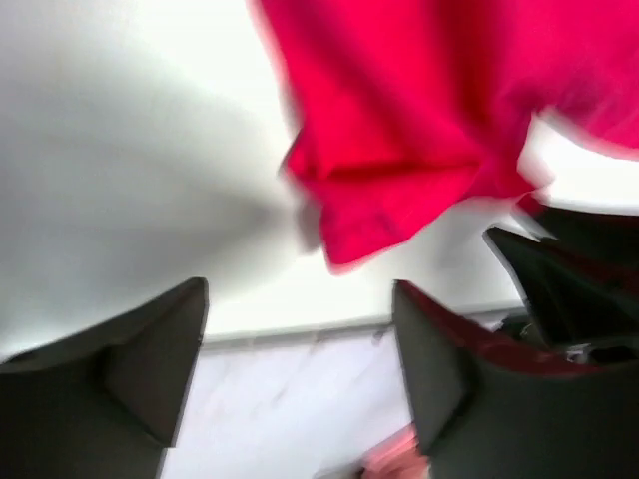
What's the z-distance of the point at (x=440, y=240) from the camera (centimetres)? Roughly is fine. Write numbers in words.
Twenty-eight centimetres
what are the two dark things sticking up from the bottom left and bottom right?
they look like the fingers of the gripper.
Find the distance between the point at (x=160, y=54) and the camera. I need it in centimetres. Roughly is fine. Write numbers in words.
Twelve centimetres
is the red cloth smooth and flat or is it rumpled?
rumpled, with folds
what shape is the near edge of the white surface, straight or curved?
pretty much straight
In this picture, how far from the camera is the folded red sleeve at (x=389, y=190) (centimetres)? Roughly is fine. Write numbers in words.
Twenty centimetres
